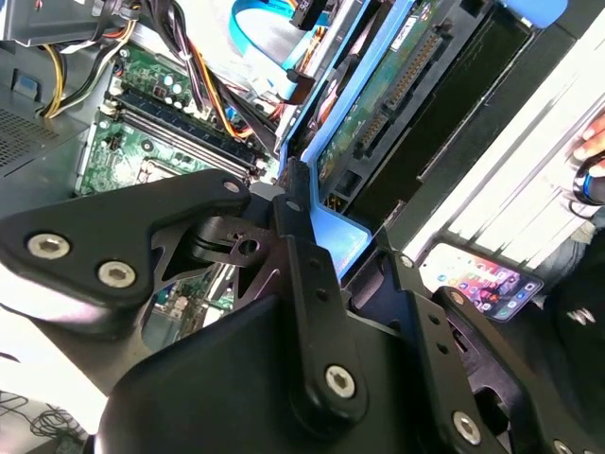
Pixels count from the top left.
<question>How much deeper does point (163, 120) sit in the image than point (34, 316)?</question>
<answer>0.285 metres.</answer>
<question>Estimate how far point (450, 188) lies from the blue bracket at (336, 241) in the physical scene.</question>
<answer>0.114 metres.</answer>
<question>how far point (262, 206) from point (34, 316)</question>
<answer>0.068 metres.</answer>
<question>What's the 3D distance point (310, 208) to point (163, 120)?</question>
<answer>0.271 metres.</answer>
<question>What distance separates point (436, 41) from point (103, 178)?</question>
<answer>0.370 metres.</answer>
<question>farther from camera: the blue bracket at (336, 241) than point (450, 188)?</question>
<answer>No.</answer>
